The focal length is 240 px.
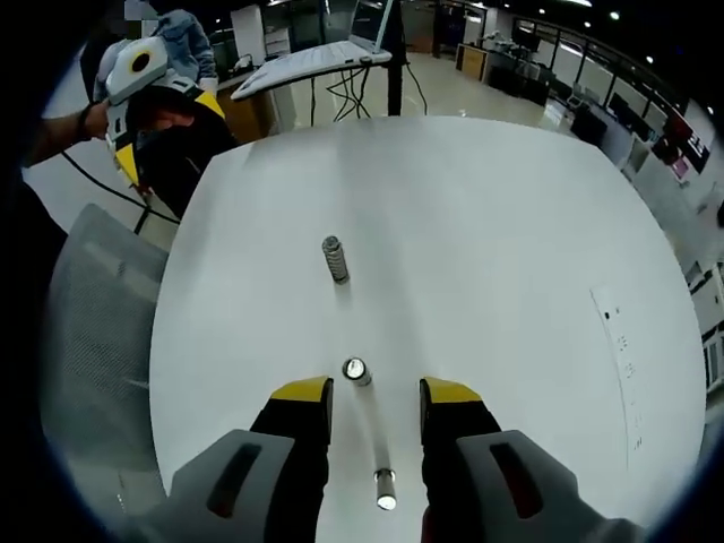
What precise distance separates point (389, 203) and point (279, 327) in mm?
189

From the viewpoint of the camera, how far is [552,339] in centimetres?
18.9

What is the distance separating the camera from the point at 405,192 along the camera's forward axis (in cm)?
29.2

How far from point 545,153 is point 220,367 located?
2.205 feet

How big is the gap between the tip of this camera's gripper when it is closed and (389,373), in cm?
6.5

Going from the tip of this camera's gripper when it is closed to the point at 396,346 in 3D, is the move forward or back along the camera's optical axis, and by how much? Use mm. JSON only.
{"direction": "forward", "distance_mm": 73}

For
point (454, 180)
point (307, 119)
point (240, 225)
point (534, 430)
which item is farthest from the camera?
point (307, 119)

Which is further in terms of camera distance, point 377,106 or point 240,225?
point 377,106

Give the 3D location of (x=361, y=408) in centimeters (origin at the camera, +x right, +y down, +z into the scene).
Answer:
(-0.8, 10.7, 17.3)

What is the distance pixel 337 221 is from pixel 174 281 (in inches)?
9.15

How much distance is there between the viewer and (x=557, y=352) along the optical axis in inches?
7.18

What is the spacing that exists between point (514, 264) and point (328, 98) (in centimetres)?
304.5

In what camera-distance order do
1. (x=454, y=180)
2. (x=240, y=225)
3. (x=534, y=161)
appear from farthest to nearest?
1. (x=534, y=161)
2. (x=454, y=180)
3. (x=240, y=225)

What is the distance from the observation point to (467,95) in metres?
2.451

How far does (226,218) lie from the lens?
11.21 inches

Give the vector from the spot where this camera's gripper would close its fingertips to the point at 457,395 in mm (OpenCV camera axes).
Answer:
(33, -12, -38)

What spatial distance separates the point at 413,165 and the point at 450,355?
26.6 centimetres

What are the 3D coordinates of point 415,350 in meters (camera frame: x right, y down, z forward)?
(0.038, 0.063, 0.196)

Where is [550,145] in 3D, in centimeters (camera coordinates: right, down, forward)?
(44.4, -32.5, 40.2)

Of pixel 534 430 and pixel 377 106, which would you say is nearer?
pixel 534 430

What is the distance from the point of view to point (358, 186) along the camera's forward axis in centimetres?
30.1

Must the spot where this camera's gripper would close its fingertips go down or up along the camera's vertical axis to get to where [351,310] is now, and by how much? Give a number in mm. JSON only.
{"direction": "up", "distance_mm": 31}

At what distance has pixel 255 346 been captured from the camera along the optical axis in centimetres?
19.9

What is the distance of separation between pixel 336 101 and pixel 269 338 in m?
2.963

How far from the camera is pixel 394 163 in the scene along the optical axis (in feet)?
1.069

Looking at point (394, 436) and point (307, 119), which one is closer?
point (394, 436)

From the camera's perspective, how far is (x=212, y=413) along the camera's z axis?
0.164 m
